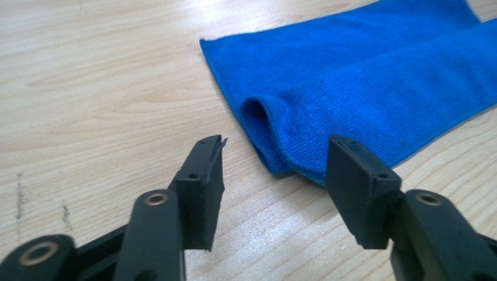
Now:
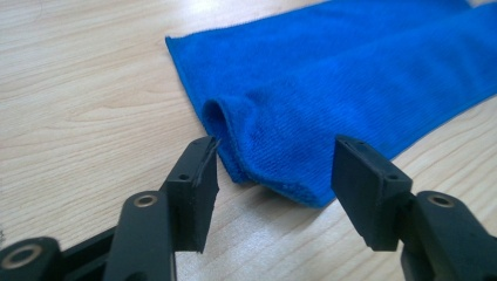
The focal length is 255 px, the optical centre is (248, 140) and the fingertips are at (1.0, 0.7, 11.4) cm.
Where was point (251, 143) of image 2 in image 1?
[288, 138]
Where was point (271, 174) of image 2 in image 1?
[307, 166]
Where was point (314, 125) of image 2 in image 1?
[343, 124]
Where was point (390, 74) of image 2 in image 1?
[408, 80]
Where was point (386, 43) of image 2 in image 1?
[402, 54]
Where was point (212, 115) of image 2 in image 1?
[250, 112]
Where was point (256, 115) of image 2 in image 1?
[290, 113]
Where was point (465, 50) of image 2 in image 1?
[475, 63]
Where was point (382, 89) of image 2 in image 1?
[401, 93]
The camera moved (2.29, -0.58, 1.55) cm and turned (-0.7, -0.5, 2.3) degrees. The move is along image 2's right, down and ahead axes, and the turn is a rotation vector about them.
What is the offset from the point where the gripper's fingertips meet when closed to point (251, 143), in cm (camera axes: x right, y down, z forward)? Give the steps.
In image 1: (288, 138)
Lens distortion: small
Corrected for the turn = (288, 138) rotated by (0.7, 0.5, -2.3) degrees = (290, 133)
Shift in x = 290 - 251 = 39 px
Pixels from centre = 290 - 248 = 42 px
Depth = (focal length × move right - pixels from centre × move ahead) / shift = (255 × 2.29 - 42 × 1.55) / 39 = (583.95 - 65.1) / 39 = 518.85 / 39 = 13.3 cm
Right of the camera = (x - centre x) × depth / focal length = (251 - 248) × 13.3 / 255 = 0.2 cm
Down from the camera = (y - centre y) × depth / focal length = (143 - 140) × 13.3 / 255 = 0.2 cm
Offset = (right, down, depth) - fingertips = (0.2, 0.2, 13.3) - (1.0, 0.7, 11.4) = (-0.8, -0.5, 1.9) cm
Between the fingers? no
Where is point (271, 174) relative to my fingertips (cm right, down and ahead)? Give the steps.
In image 1: (307, 166)
Lens distortion: small
Corrected for the turn = (307, 166) rotated by (0.7, 0.5, -2.3) degrees = (310, 160)
Shift in x = 310 - 271 = 39 px
Pixels from centre = 310 - 248 = 62 px
Depth = (focal length × move right - pixels from centre × move ahead) / shift = (255 × 2.29 - 62 × 1.55) / 39 = (583.95 - 96.1) / 39 = 487.85 / 39 = 12.5 cm
Right of the camera = (x - centre x) × depth / focal length = (271 - 248) × 12.5 / 255 = 1.1 cm
Down from the camera = (y - centre y) × depth / focal length = (174 - 140) × 12.5 / 255 = 1.7 cm
Offset = (right, down, depth) - fingertips = (1.1, 1.7, 12.5) - (1.0, 0.7, 11.4) = (0.1, 1.0, 1.1) cm
Between the fingers? maybe
